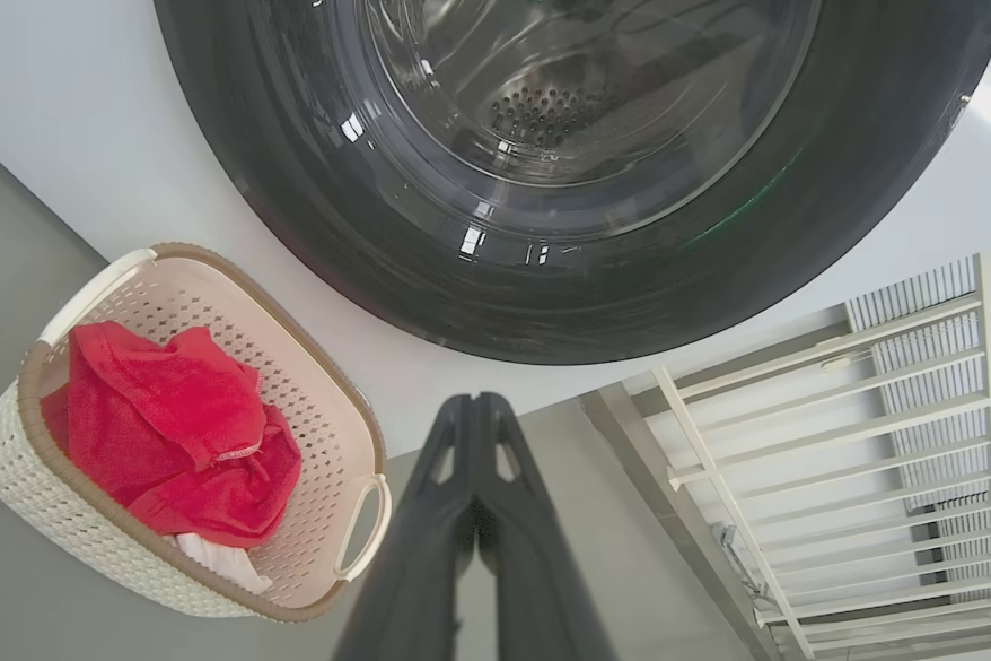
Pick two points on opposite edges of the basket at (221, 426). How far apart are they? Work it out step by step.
True span ≈ 23.0 cm
Edge pixels: (104, 574), (300, 329)
Span in the image = √((300 - 104)² + (574 - 329)²) = 314 px
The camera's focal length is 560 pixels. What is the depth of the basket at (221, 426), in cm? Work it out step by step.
Distance from the camera = focal length · true span / span in the image = 560 · 23.0 / 314 = 41.0 cm
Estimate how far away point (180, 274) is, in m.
0.438
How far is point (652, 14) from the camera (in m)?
0.347
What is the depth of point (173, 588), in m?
0.374
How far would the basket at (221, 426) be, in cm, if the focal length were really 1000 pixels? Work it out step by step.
Distance from the camera = focal length · true span / span in the image = 1000 · 23.0 / 314 = 73.2 cm
